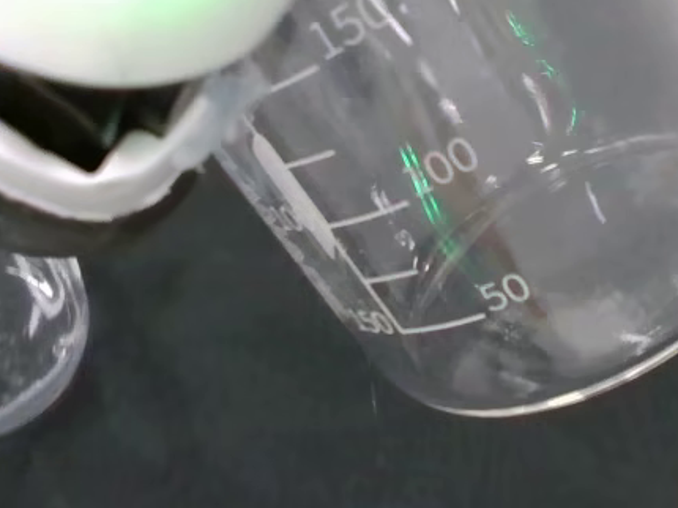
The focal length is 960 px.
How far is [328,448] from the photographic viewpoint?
0.250 meters

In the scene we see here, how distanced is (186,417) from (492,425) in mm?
82

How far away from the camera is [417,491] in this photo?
24.7 centimetres

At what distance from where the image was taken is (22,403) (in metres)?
0.249

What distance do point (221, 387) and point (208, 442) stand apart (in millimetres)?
16

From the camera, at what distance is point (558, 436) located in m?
0.260

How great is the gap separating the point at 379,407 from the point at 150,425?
61 mm

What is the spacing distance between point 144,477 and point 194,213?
0.265ft

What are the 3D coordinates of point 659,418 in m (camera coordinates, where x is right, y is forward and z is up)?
(0.089, 0.265, -0.046)

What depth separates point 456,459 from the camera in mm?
252

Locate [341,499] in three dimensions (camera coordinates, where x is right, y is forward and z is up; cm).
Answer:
(0.1, 24.4, -6.3)

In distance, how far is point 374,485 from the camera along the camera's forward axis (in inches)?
9.71

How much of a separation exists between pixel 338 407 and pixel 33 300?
0.287ft

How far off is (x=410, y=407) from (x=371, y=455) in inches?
0.69

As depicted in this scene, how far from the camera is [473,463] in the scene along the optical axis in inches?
9.93

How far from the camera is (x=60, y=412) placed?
0.249 metres

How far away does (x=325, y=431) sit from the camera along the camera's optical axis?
0.830 feet

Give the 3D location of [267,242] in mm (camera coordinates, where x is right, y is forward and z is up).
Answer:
(-21, 282, 3)
